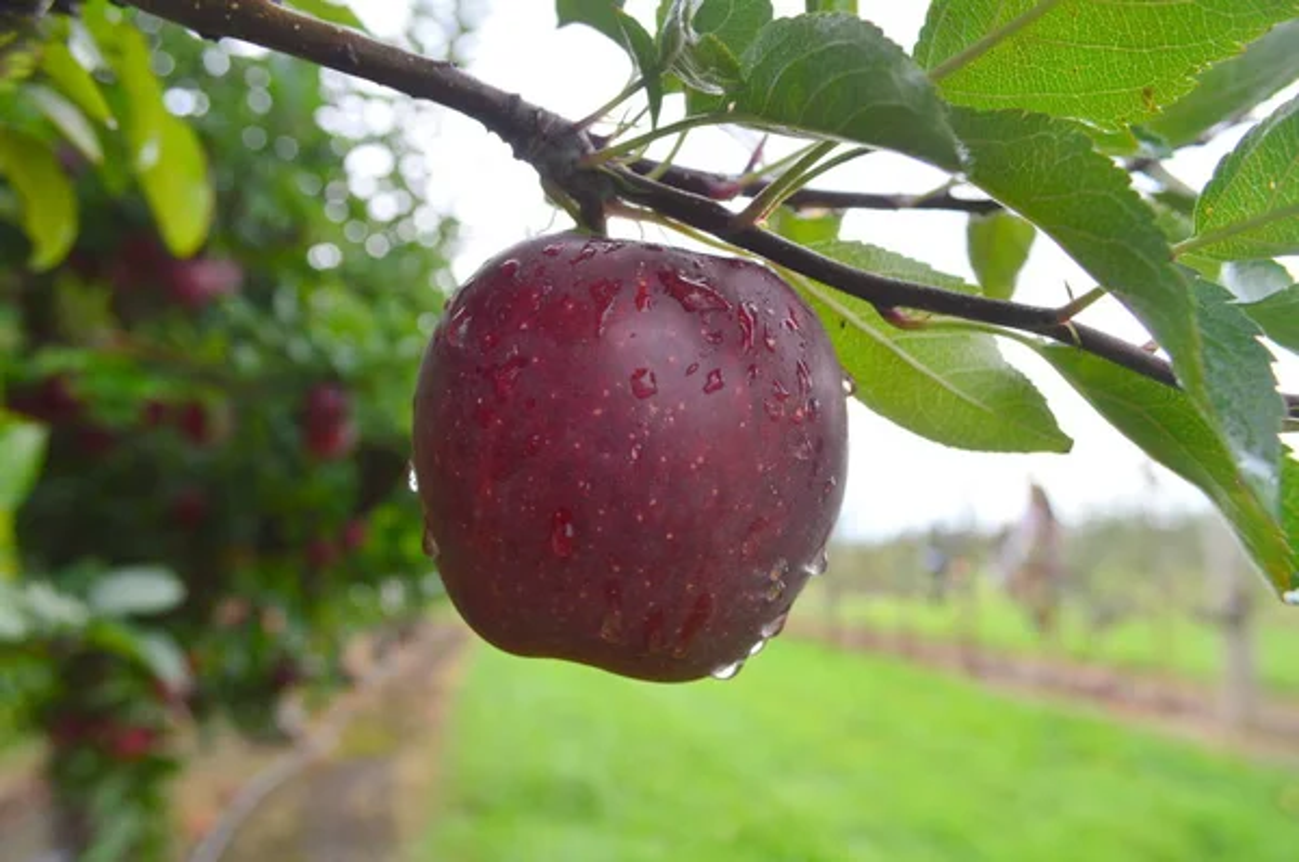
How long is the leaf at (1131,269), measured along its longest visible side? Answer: approximately 7.0 cm
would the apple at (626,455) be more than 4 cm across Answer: yes
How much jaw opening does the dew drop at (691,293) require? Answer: approximately 0.6 cm
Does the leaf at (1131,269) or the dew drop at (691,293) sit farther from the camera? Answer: the dew drop
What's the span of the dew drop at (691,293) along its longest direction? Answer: approximately 1.4 cm
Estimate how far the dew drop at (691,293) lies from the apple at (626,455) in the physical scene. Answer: approximately 3.2 cm
